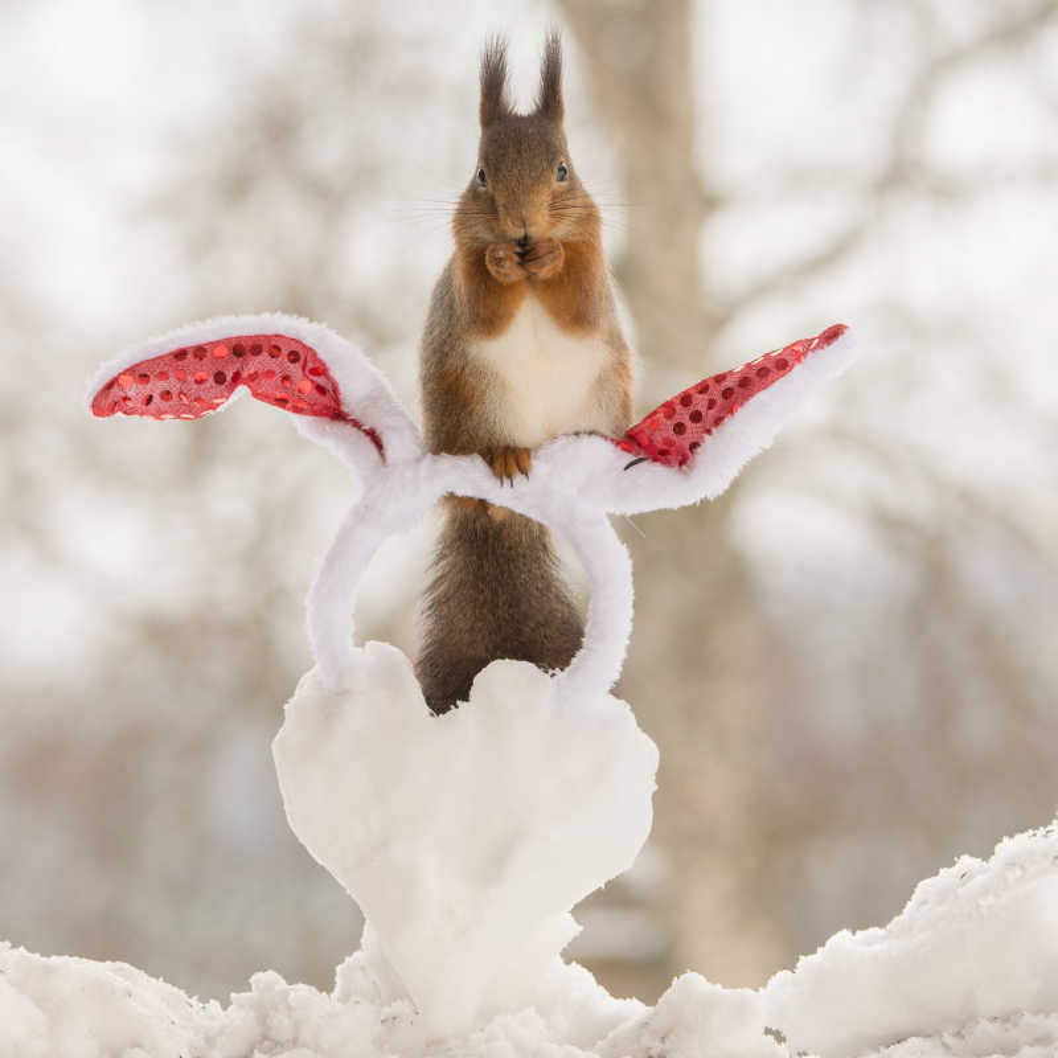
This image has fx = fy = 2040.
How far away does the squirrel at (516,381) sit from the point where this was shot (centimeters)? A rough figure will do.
90 centimeters
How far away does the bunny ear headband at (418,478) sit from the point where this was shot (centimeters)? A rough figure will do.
89 centimeters
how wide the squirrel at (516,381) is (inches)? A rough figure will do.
4 inches
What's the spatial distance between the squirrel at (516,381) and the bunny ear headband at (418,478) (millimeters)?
63 millimeters
